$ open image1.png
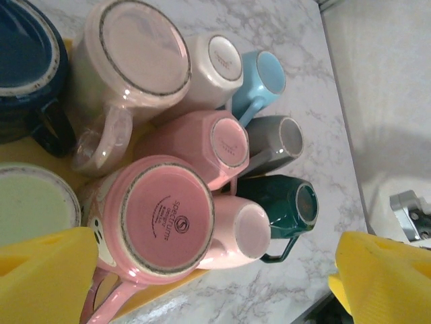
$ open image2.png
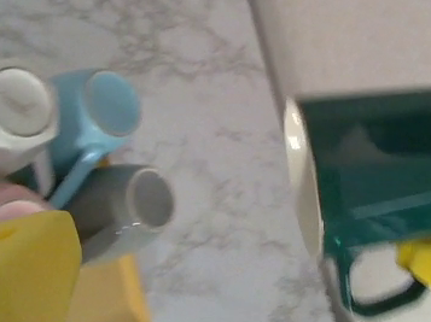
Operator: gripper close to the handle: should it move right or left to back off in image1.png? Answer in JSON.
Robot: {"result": "right"}
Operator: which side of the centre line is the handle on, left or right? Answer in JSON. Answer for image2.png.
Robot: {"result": "right"}
